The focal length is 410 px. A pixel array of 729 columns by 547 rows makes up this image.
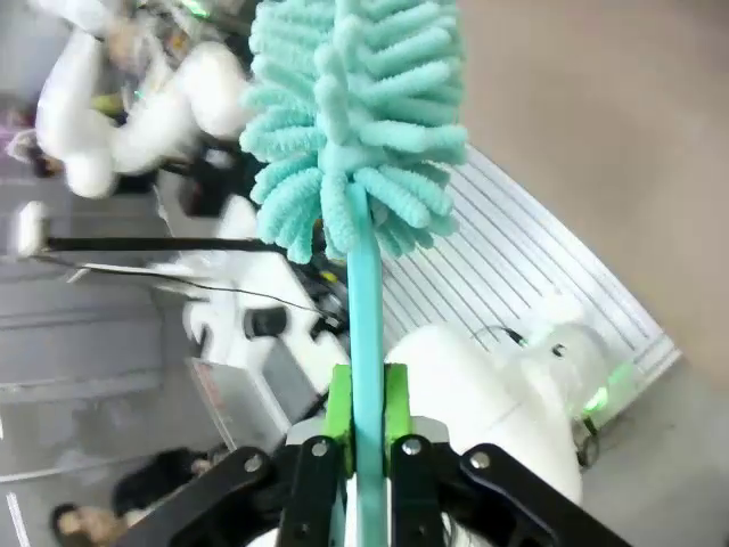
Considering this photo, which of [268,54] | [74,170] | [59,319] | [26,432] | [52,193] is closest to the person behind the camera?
[268,54]

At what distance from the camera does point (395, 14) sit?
113mm

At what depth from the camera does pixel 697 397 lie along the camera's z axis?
3.150ft

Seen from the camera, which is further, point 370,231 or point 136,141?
point 136,141

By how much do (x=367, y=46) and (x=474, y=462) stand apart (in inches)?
4.68

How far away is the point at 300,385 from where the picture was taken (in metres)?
0.942

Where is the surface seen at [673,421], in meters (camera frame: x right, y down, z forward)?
(0.999, 0.450, 1.012)

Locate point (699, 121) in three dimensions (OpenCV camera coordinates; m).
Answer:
(0.418, -0.200, 0.362)

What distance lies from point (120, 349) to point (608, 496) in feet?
10.870

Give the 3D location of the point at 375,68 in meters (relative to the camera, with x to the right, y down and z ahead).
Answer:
(0.003, -0.062, 0.110)

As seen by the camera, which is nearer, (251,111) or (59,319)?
(251,111)

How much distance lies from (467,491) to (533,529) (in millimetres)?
20

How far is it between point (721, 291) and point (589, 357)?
0.760 feet

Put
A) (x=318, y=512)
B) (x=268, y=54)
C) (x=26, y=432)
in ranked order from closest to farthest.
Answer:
(x=318, y=512) → (x=268, y=54) → (x=26, y=432)

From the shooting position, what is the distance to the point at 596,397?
1.927ft

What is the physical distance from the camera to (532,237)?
670 mm

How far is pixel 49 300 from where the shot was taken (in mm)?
2595

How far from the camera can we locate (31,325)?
241.3cm

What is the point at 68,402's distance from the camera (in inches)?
93.23

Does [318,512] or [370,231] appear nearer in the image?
[318,512]

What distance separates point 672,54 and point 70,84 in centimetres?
98.3

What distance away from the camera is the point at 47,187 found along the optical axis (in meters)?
3.085

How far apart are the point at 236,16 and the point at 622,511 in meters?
3.315
